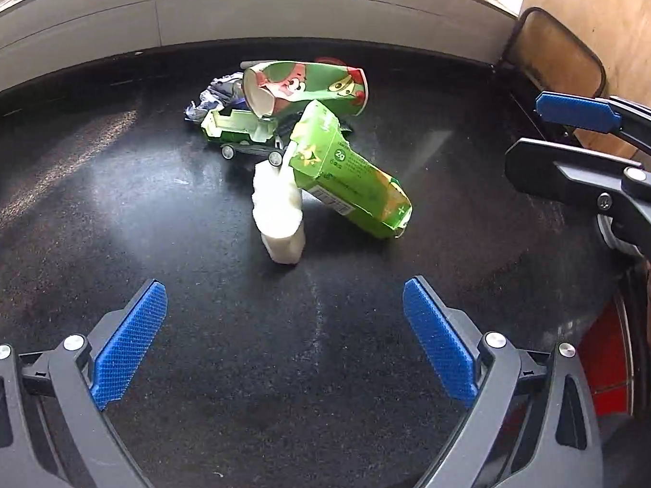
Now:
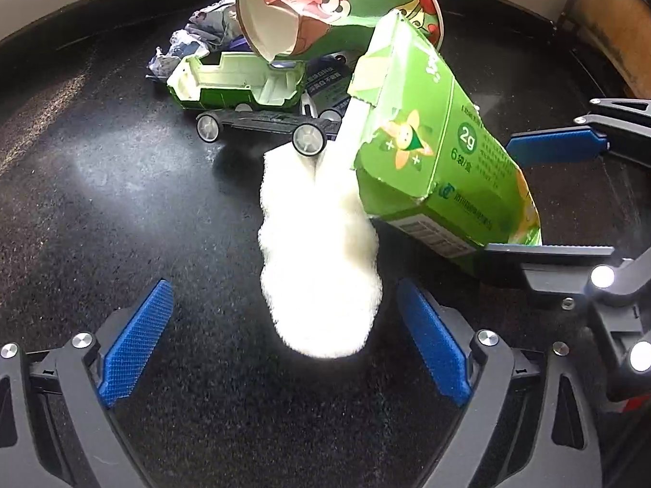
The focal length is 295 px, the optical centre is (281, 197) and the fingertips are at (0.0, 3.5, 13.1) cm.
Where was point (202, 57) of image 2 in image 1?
[220, 110]
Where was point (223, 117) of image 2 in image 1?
[234, 147]
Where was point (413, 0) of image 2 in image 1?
[347, 76]
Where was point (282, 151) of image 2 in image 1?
[263, 163]
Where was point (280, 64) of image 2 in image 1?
[265, 119]
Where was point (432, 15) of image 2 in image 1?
[360, 84]
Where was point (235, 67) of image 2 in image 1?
[239, 118]
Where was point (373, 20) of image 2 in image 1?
[317, 94]
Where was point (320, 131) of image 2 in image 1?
[281, 154]
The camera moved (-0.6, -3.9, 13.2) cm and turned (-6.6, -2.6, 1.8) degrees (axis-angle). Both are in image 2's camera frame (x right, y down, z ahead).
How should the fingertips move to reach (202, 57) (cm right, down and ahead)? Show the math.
Match in image 1: (220, 110)
Lens distortion: too large to triangulate
Depth ≈ 16.9 cm
Right of the camera ≈ -5.1 cm
Down from the camera ≈ -9.0 cm
From the fingertips = (right, down, depth) − fingertips = (-5.1, -9.0, 16.9) − (0.0, 3.5, 13.1) = (-5.1, -12.5, 3.8) cm
Between the fingers? no
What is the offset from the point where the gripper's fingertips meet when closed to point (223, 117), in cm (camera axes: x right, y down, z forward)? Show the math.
Match in image 1: (234, 147)
Lens distortion: small
Without the rotation = (234, 147) rotated by (6.6, 2.6, -1.8) degrees = (244, 113)
Shift in x = 244 − 223 = 21 px
Pixels from centre = 244 − 281 = -37 px
Depth = (focal length × move right − pixels from centre × move ahead) / shift = (295 × (-0.6) − (-37) × 13.2) / 21 = (-177 − (-488.4)) / 21 = 311.4 / 21 = 14.8 cm
Right of the camera ≈ -3.1 cm
Down from the camera ≈ -4.2 cm
From the fingertips = (right, down, depth) − fingertips = (-3.1, -4.2, 14.8) − (0.0, 3.5, 13.1) = (-3.1, -7.7, 1.7) cm
Between the fingers? no
